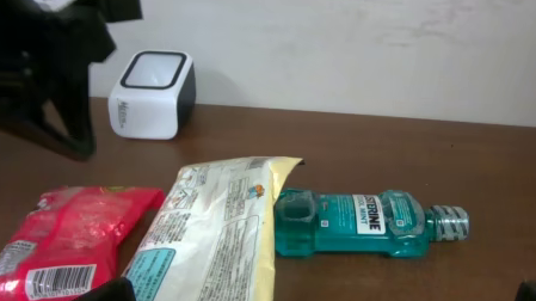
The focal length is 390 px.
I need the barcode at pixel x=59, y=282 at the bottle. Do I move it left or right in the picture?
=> Right.
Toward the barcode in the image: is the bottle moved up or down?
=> Down.
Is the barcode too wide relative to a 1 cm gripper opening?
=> Yes.
